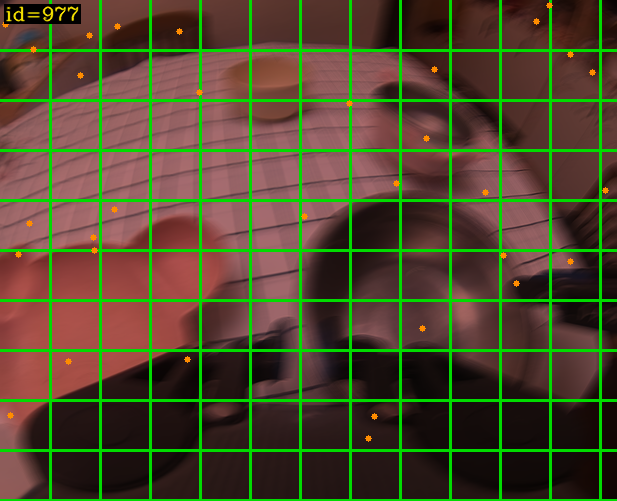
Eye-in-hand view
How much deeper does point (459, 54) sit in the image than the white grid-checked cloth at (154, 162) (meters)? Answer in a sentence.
The extra depth of point (459, 54) over the white grid-checked cloth at (154, 162) is 1.457 m.
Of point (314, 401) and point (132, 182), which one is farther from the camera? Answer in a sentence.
Comparing point (132, 182) with point (314, 401), the object at greater depth is point (132, 182).
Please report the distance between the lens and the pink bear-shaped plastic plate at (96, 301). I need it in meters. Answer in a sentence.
The range from the camera to the pink bear-shaped plastic plate at (96, 301) is 0.178 m.
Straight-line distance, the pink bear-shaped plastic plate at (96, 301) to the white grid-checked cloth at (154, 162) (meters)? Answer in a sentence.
The distance of the pink bear-shaped plastic plate at (96, 301) from the white grid-checked cloth at (154, 162) is about 0.191 m.
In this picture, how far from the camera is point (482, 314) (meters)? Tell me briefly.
The z-distance from the camera to point (482, 314) is 0.192 m.
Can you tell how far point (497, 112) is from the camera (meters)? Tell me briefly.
Point (497, 112) lies at roughly 1.639 m from the camera.
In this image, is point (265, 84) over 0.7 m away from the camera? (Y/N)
N
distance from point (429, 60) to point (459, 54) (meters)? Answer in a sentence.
Measured point to point, point (429, 60) and point (459, 54) are 0.460 m apart.
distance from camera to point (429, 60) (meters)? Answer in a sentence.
The estimated depth of point (429, 60) from the camera is 2.157 m.
